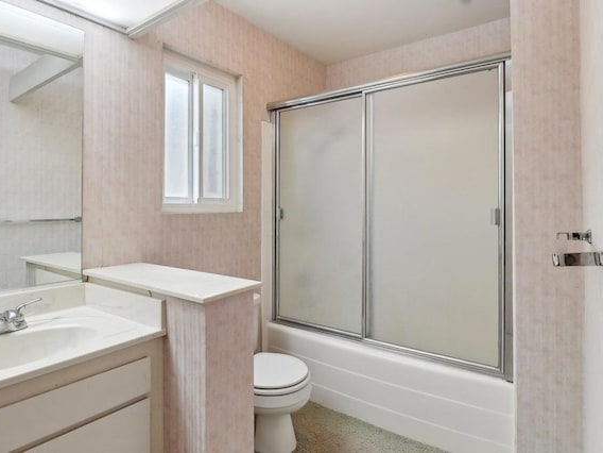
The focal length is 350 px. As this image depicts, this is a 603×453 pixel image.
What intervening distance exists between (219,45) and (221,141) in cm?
58

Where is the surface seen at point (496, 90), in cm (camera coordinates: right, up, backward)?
(96, 66, -173)

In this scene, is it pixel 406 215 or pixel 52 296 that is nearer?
pixel 52 296

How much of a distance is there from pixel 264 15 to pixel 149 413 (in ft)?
7.53

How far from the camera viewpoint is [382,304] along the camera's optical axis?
6.98ft

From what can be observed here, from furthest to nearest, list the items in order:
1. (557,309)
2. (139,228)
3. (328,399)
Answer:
(328,399) → (139,228) → (557,309)

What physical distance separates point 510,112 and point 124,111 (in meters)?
1.84

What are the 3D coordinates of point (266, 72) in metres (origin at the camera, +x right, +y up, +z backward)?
(-0.25, 1.09, -2.49)

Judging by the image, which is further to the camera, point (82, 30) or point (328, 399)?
point (328, 399)

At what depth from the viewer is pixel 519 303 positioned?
1461 millimetres

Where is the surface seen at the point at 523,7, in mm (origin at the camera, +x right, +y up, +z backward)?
(905, 888, -1433)

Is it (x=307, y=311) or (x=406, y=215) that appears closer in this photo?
(x=406, y=215)

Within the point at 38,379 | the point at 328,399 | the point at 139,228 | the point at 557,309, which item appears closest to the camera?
the point at 38,379

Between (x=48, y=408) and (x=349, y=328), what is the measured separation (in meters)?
1.62

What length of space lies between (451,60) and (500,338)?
194 centimetres

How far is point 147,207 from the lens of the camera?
180 centimetres

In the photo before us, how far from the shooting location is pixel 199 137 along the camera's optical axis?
83.9 inches

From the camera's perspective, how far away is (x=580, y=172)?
4.39 feet

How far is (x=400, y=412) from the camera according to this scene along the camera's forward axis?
1.89 metres

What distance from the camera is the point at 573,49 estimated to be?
1.35m

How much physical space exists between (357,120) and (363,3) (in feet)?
2.30

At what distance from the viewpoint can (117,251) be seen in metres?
1.68

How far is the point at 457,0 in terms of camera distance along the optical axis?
215 cm
